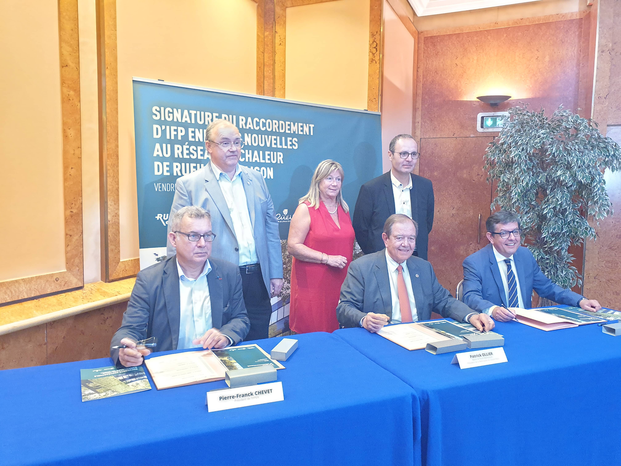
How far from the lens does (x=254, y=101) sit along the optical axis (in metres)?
3.54

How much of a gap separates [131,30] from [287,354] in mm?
2619

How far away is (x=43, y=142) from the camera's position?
263cm

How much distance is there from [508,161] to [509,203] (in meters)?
0.39

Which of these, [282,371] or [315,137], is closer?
[282,371]

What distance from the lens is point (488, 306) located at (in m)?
2.46

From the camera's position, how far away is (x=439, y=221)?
221 inches

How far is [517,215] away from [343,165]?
1494mm

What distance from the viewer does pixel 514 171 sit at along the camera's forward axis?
4078 mm

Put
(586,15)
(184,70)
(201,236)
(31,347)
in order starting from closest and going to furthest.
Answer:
(201,236) → (31,347) → (184,70) → (586,15)

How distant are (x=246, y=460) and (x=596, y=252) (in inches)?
182

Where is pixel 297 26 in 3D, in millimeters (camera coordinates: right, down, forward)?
(-135, -2074, 4691)

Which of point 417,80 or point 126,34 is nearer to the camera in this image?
point 126,34

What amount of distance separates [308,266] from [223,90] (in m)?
1.43

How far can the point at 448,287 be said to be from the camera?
5.68 m

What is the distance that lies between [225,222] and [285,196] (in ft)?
3.82

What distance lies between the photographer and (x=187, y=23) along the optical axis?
3.67 m

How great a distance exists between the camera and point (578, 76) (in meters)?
4.91

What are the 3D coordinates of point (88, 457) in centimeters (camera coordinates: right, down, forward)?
(-53, 54, 112)

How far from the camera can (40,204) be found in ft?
8.68

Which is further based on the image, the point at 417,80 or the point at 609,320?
the point at 417,80

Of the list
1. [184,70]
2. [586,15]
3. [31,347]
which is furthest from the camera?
[586,15]

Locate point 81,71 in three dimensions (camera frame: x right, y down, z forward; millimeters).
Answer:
(-1400, -987, 2857)
